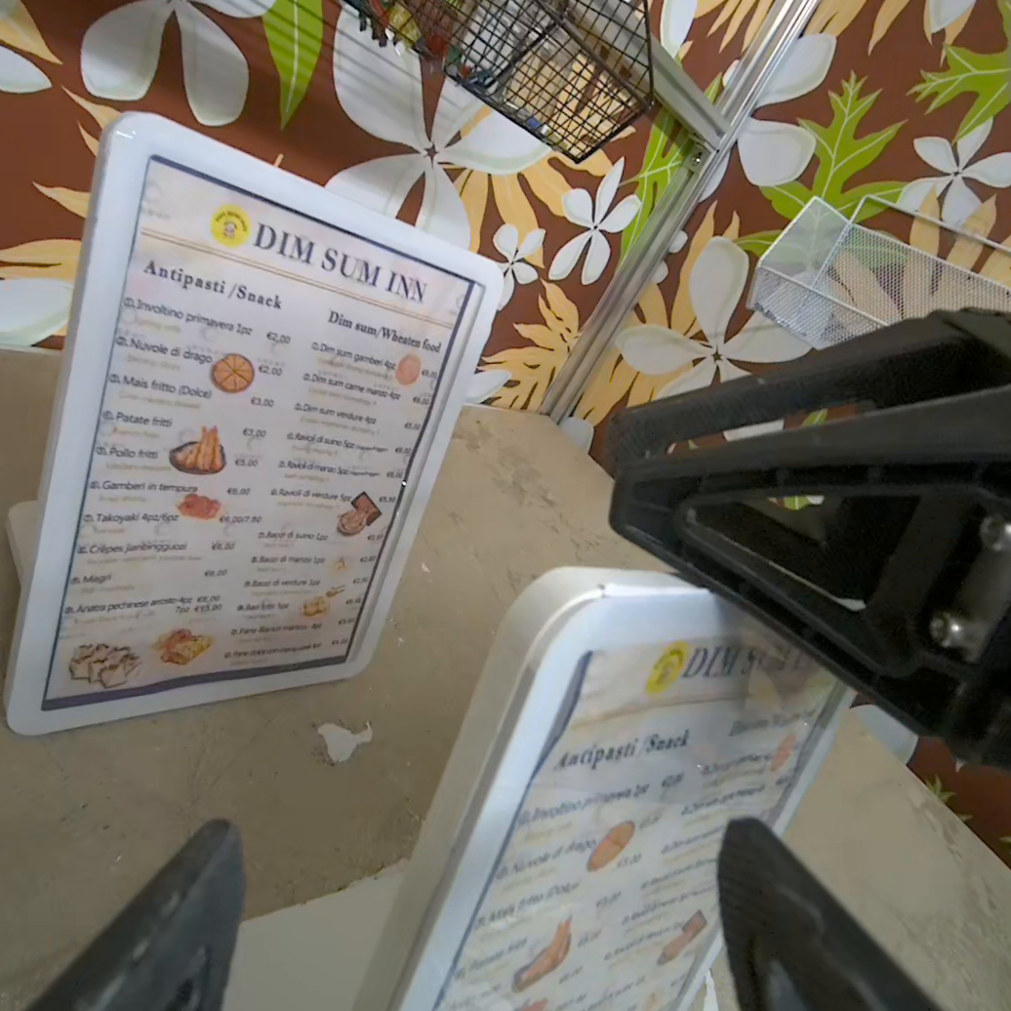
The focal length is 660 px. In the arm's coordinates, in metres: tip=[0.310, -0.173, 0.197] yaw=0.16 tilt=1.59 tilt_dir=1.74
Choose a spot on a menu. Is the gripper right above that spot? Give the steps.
Menu: at (682, 748)
Where the gripper would land: below the image
Offset right in the image: about 0.056 m
Offset up in the image: about 0.053 m
Image right, in the arm's axes = (cos(yaw), sin(yaw)) = (cos(0.16), sin(0.16)) = (0.987, 0.159)
Image up, in the arm's axes = (-sin(yaw), cos(yaw)) = (-0.159, 0.987)
Move = offset right * image right + offset up * image up = 0.056 * (0.987, 0.159) + 0.053 * (-0.159, 0.987) = (0.047, 0.061) m
Goal = tip + move = (0.310, -0.173) + (0.047, 0.061) = (0.357, -0.112) m
Length of the move = sqrt(0.047^2 + 0.061^2) = 0.077 m
Lined up (within 0.02 m)? 0.077 >= 0.02, so no
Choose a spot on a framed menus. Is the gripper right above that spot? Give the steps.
Framed menus: at (278, 329)
Where the gripper would land: below the image
Offset right in the image: about -0.086 m
Offset up in the image: about 0.185 m
Image right, in the arm's axes = (cos(yaw), sin(yaw)) = (cos(0.16), sin(0.16)) = (0.987, 0.159)
Image up, in the arm's axes = (-sin(yaw), cos(yaw)) = (-0.159, 0.987)
Move = offset right * image right + offset up * image up = -0.086 * (0.987, 0.159) + 0.185 * (-0.159, 0.987) = (-0.114, 0.169) m
Goal = tip + move = (0.310, -0.173) + (-0.114, 0.169) = (0.196, -0.004) m
Length of the move = sqrt((-0.114)^2 + 0.169^2) = 0.204 m
Lined up (within 0.02 m)? 0.204 >= 0.02, so no
